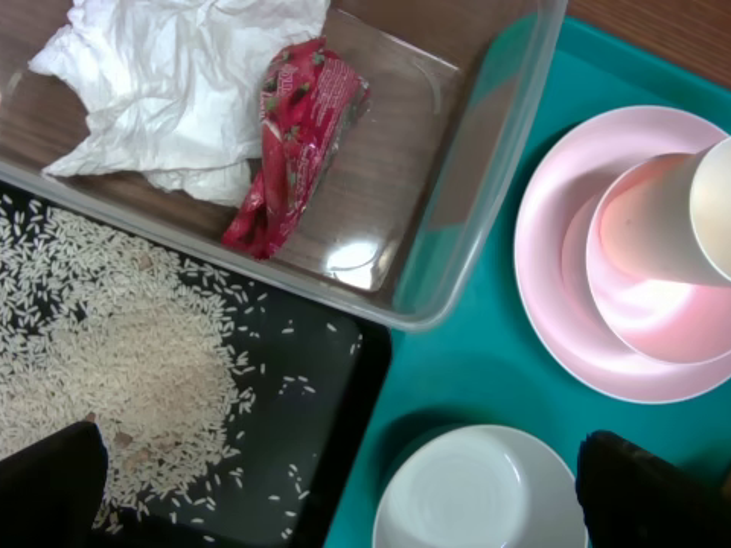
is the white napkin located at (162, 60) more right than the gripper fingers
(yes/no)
No.
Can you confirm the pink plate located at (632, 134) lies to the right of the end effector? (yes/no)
Yes.
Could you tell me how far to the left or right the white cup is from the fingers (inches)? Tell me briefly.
Probably 8 inches to the right.
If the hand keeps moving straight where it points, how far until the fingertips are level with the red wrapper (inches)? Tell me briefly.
Looks like 8 inches.
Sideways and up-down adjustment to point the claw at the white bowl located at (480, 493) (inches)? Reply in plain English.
3 inches to the right and 7 inches down, then it's aligned.
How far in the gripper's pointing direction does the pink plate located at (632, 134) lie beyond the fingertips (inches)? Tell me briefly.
Looks like 10 inches.
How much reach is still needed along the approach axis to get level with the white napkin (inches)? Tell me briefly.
Something like 8 inches.
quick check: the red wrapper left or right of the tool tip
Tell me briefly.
Left, as far as I can tell.
